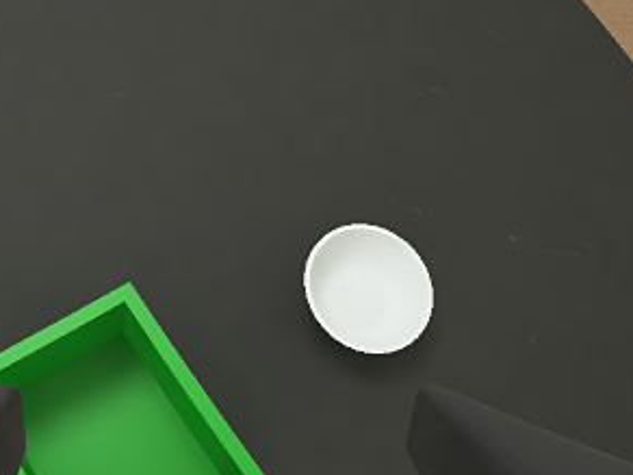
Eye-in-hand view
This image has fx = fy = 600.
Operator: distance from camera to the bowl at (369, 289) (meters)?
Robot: 0.399 m
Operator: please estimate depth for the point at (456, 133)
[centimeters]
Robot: 49.7 cm
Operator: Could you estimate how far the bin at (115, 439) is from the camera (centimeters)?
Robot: 30.8 cm
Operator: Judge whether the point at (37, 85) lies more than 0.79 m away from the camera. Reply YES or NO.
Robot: NO
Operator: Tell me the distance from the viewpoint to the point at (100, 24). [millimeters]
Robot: 444 mm
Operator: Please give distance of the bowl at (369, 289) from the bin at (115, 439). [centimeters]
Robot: 18.7 cm
